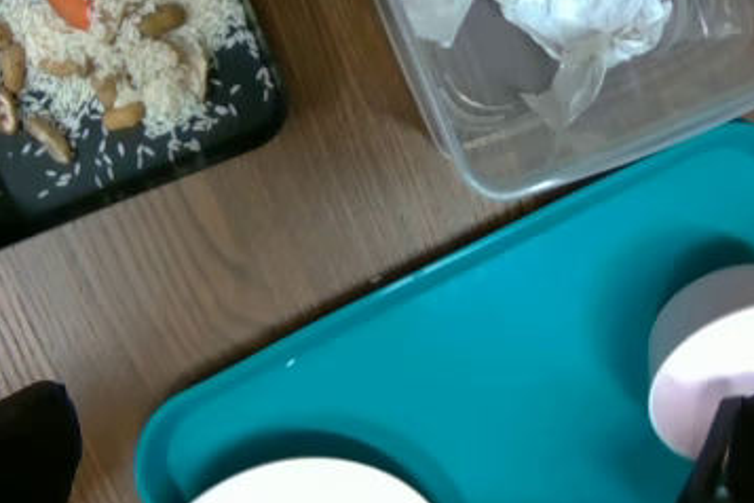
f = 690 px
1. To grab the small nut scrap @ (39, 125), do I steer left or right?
left
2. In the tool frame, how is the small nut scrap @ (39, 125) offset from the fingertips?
left 7.4in, down 2.2in and forward 10.1in
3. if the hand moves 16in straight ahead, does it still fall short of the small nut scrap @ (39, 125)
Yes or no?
no
